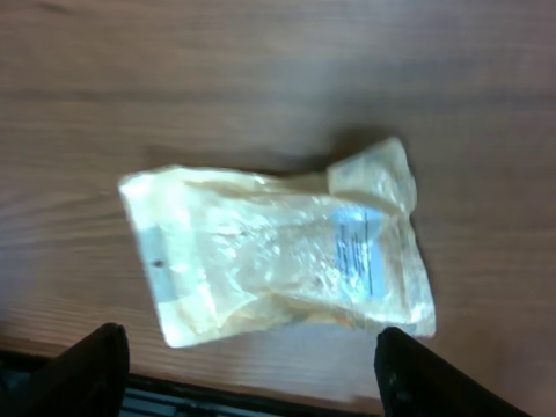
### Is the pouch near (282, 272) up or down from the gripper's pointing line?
down

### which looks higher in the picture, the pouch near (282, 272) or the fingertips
the pouch near (282, 272)

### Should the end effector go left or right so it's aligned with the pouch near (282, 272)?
right

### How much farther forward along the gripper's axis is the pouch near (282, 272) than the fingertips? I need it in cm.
16.5 cm

